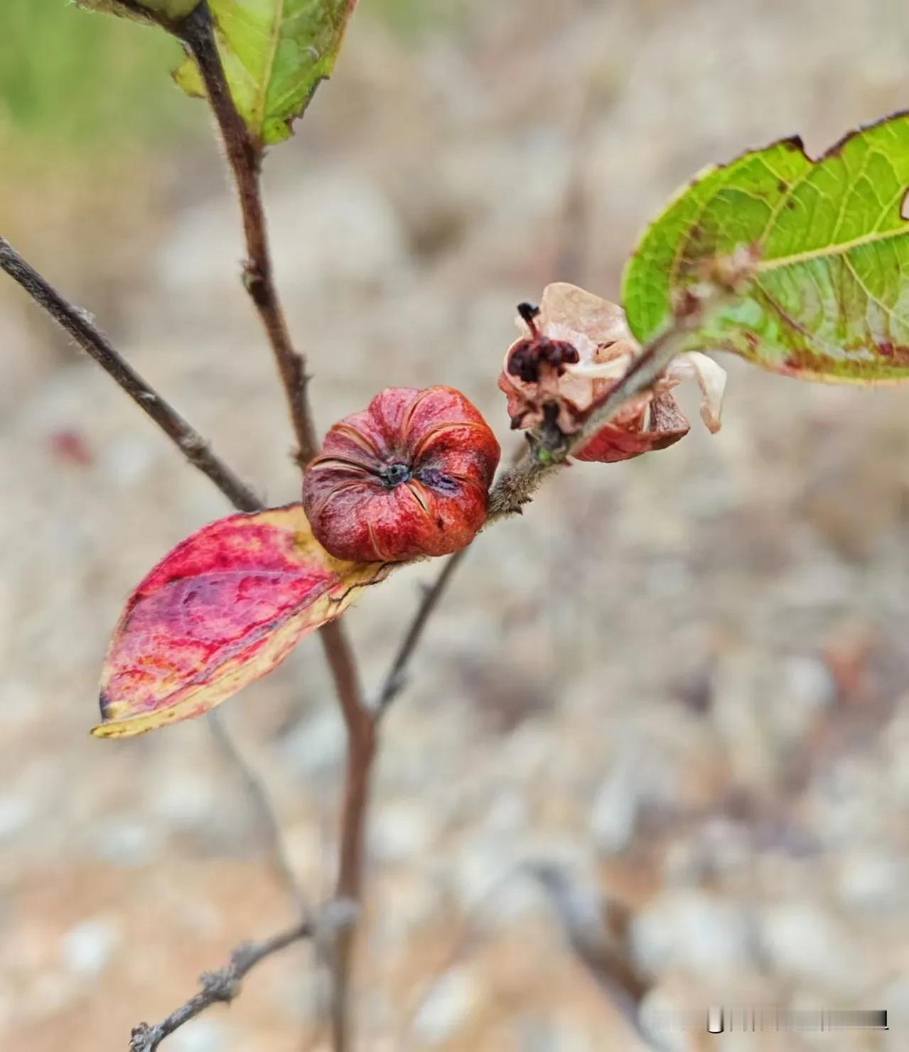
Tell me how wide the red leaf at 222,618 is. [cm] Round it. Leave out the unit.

1

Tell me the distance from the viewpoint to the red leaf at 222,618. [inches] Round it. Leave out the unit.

4

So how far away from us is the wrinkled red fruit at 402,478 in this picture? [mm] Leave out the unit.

92

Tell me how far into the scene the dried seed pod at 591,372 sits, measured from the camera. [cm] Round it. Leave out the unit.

9

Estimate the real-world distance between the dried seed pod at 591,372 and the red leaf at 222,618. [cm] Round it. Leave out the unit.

3

